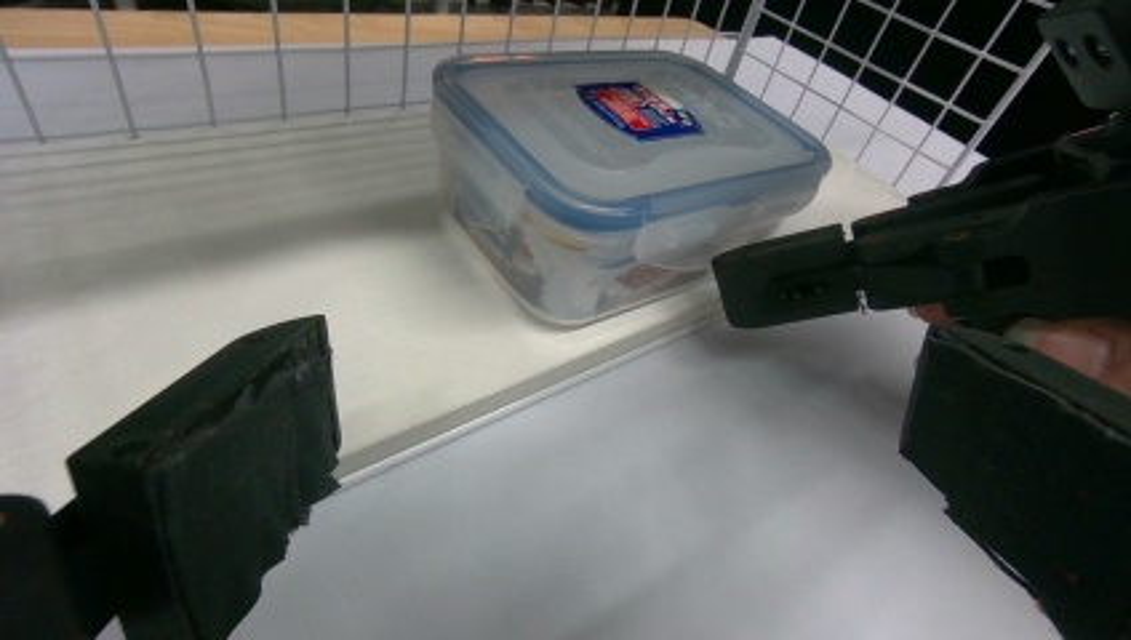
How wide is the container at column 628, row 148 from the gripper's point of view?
I'd say 5.2 inches.
